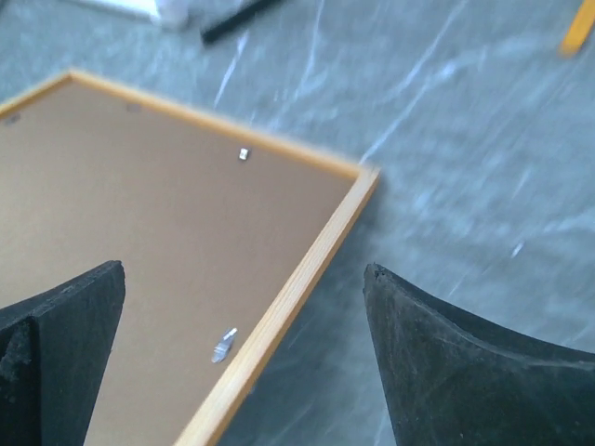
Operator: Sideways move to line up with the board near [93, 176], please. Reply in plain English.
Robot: For the fingers to line up with the board near [93, 176], the hand should shift 6.2 in to the left.
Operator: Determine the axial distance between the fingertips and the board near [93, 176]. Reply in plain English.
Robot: Counting only the direction the gripper points, the board near [93, 176] is ahead of the jaw tips by 8.2 in.
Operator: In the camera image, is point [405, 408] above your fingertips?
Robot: No.
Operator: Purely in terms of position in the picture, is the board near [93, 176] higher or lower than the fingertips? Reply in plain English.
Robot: The board near [93, 176] is higher in the picture.
